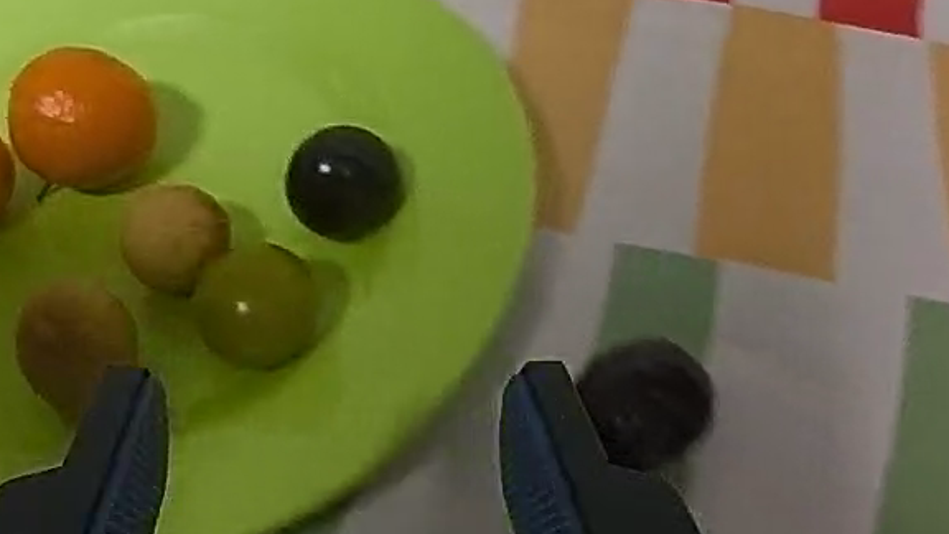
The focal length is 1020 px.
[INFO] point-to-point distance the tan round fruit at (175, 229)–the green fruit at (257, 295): 2.8 cm
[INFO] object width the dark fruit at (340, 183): 2.8 cm
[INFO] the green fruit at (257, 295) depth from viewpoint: 21.9 cm
